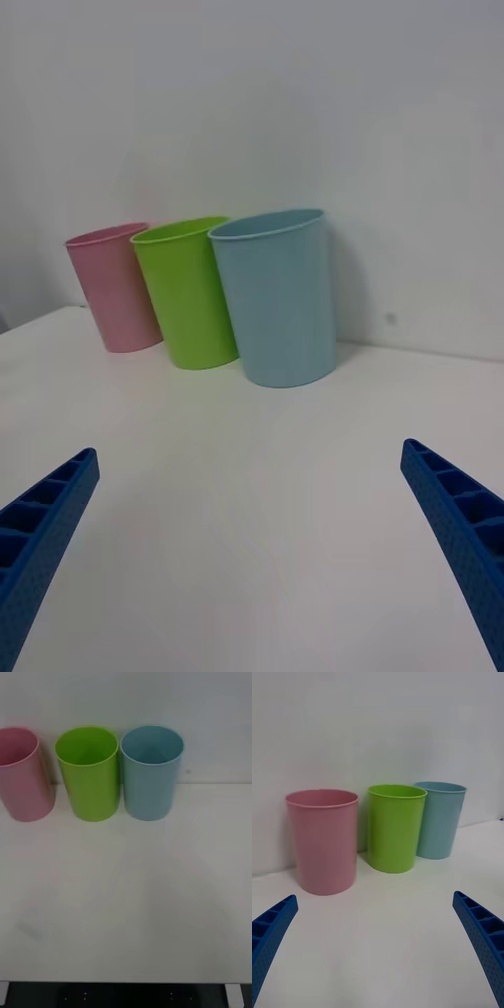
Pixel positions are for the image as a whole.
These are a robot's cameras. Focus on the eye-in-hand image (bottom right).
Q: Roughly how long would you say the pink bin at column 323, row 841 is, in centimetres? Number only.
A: 26.8
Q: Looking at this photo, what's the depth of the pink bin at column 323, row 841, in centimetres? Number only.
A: 43.6
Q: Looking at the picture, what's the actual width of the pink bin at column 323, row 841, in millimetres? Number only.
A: 146
